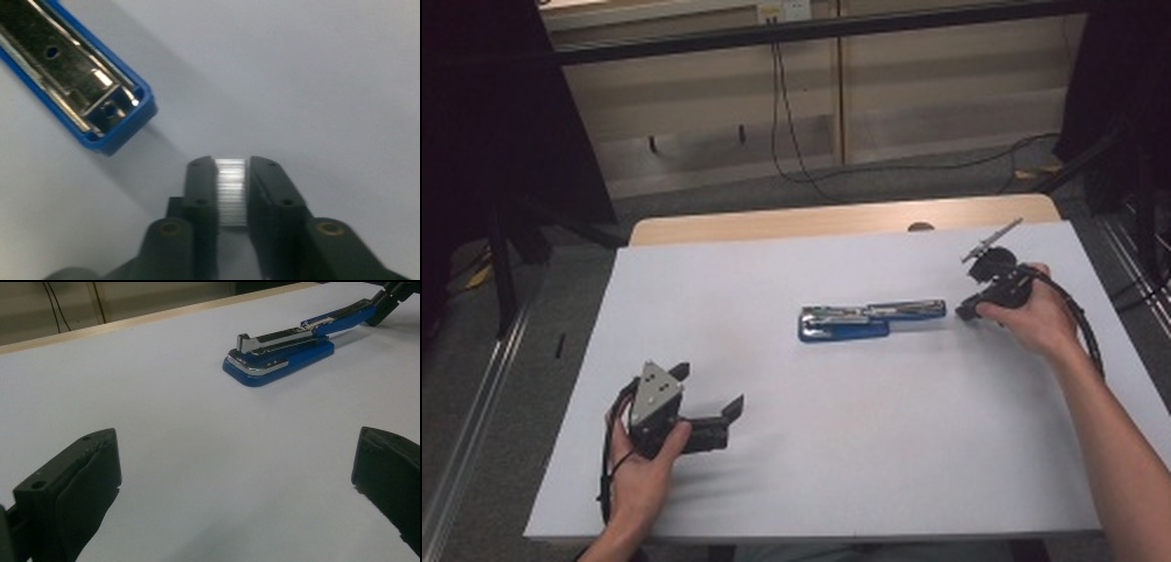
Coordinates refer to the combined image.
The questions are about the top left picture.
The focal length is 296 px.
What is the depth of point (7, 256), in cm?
11.2
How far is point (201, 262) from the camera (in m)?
0.076
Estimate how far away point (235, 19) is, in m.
0.127
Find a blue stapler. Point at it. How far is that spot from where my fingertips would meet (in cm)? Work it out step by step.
Where the fingertips would meet: at (227, 185), depth ≈ 11.2 cm
Blue stapler: at (63, 75), depth ≈ 8.4 cm
Forward = object depth − fingertip depth = 8.4 − 11.2 = -2.8 cm
Right of the fingertips ≈ -4.9 cm
Down from the fingertips ≈ -3.3 cm
Total distance = √(forward² + right² + down²) = √((-2.8)² + (-4.9)² + (-3.3)²) = 6.5 cm
